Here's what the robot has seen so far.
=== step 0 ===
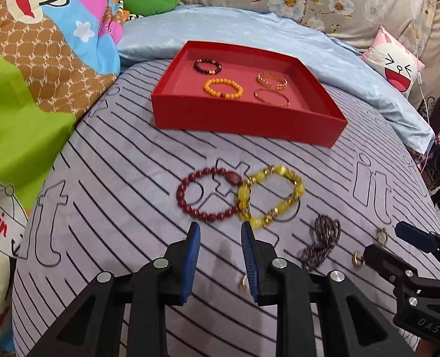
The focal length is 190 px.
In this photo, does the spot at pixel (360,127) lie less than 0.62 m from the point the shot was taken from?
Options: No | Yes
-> Yes
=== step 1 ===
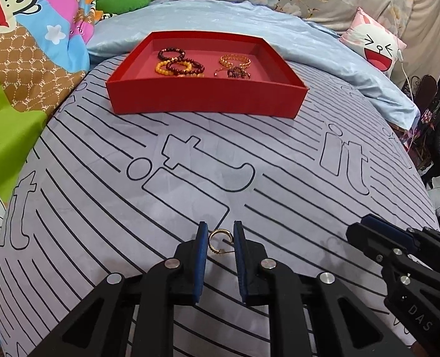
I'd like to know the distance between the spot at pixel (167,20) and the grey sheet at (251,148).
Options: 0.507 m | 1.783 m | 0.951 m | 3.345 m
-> 0.507 m
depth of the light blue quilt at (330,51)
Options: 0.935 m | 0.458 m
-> 0.458 m
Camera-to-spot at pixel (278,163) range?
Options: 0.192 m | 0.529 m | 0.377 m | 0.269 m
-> 0.192 m
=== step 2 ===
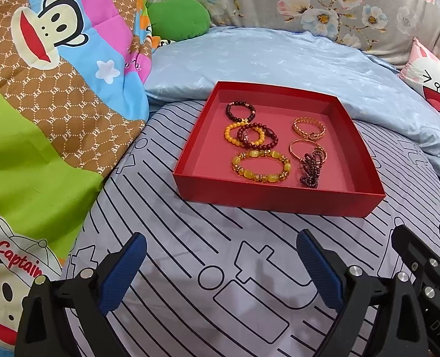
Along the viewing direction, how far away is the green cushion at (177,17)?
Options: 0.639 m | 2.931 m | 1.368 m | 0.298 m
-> 0.639 m
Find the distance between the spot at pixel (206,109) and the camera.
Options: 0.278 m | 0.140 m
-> 0.278 m
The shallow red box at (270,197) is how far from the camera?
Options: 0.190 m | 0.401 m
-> 0.190 m
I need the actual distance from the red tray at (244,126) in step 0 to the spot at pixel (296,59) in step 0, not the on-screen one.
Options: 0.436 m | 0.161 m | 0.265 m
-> 0.265 m
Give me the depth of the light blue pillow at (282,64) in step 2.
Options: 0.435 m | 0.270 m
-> 0.435 m
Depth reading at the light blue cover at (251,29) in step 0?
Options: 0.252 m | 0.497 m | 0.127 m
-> 0.497 m
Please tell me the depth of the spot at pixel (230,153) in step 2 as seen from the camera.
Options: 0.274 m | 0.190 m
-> 0.274 m
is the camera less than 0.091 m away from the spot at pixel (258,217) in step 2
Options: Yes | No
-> No
